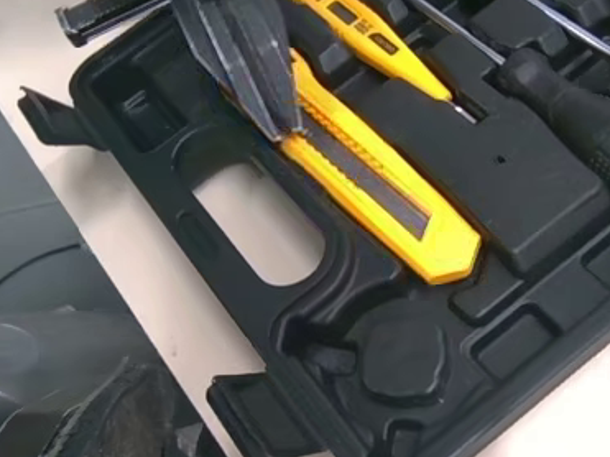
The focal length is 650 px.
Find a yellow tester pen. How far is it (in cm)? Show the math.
Position in the image: (369, 180)
Opposite edges: (339, 204), (393, 149)
Size in pixels = sqrt((393 - 339)^2 + (204 - 149)^2) = 77 px
Real size: about 2.8 cm
Distance = focal length * real size / size in pixels = 650 * 2.8 / 77 = 23.6 cm
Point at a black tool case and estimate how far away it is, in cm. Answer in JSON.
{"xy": [395, 372], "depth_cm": 20.0}
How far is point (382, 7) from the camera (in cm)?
26.5
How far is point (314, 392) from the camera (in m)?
0.20
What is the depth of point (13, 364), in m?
0.41
